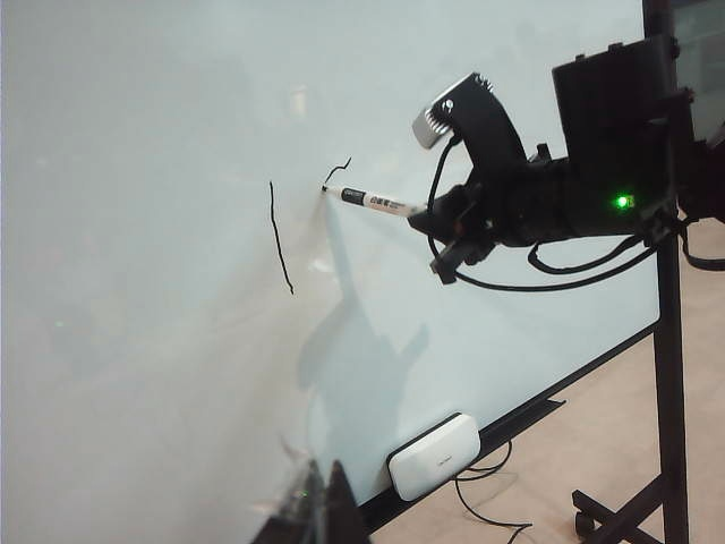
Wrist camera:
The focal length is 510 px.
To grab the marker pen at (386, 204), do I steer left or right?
Right
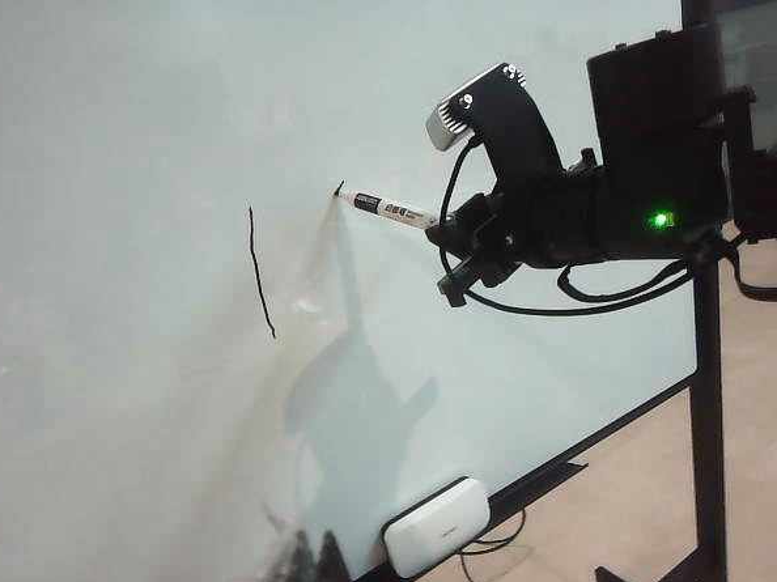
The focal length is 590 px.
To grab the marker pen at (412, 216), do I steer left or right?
Right
